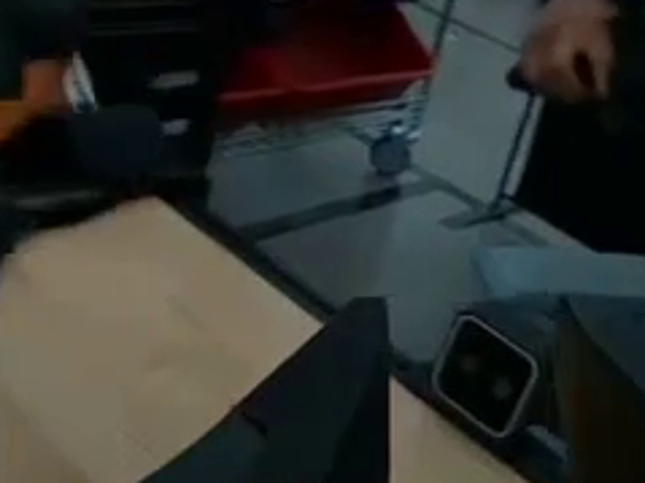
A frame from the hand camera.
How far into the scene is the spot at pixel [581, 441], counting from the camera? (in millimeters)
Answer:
93 mm
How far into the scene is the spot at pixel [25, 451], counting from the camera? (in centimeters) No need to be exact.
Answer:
33 cm
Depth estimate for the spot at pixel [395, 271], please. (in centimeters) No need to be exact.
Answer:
218 cm
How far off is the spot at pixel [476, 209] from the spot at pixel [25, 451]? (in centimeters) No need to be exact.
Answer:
234 cm
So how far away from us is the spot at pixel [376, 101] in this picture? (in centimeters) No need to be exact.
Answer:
247 cm
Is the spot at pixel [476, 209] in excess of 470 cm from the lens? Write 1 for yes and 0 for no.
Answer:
0
